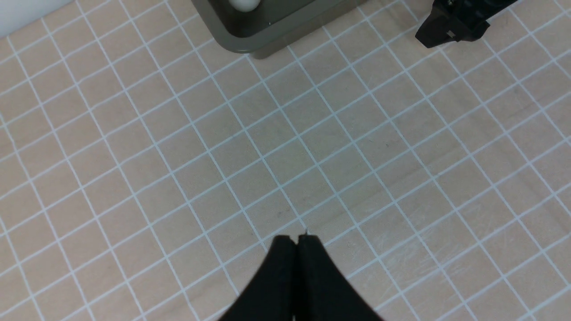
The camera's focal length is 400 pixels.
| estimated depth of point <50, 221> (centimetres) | 45.1 |
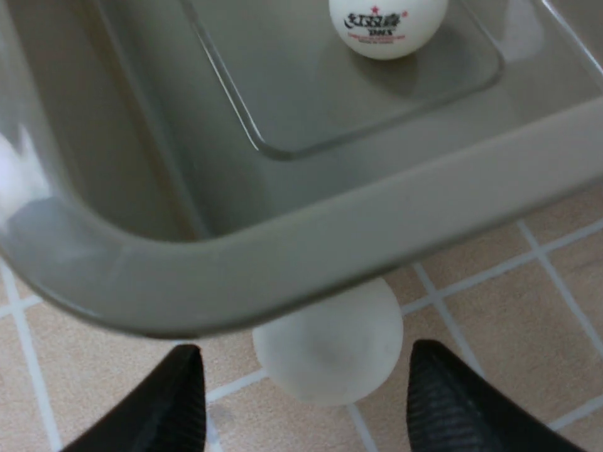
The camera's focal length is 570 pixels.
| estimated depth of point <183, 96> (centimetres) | 19.6 |
